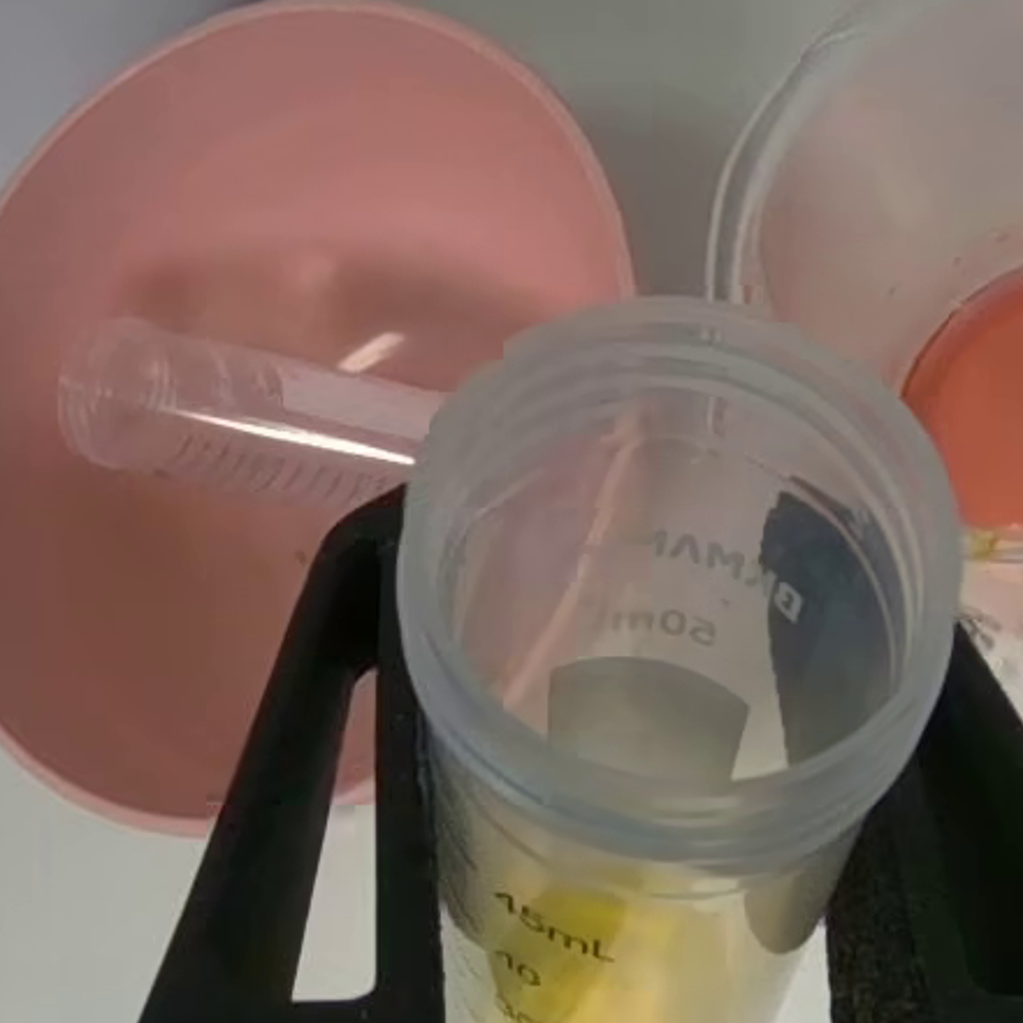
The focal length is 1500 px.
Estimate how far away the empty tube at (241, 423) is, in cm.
30.8
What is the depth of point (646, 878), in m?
0.09
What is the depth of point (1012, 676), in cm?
27.1
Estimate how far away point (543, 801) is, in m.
0.09
